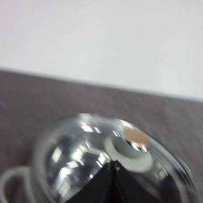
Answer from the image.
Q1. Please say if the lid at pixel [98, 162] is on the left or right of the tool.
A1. It's left for the lid at pixel [98, 162].

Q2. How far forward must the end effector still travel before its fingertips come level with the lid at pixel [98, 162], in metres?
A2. About 0.225 metres along the axis.

